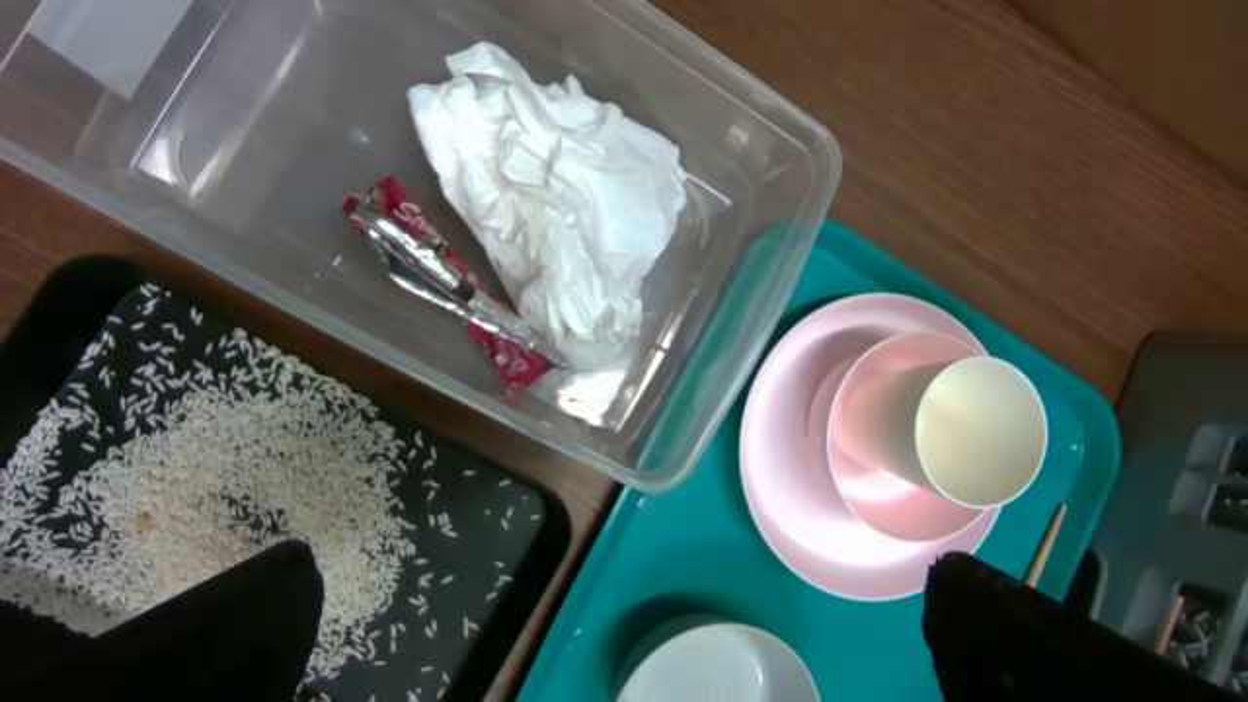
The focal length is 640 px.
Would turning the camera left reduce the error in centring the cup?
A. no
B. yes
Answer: A. no
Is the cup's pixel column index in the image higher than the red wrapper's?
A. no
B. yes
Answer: B. yes
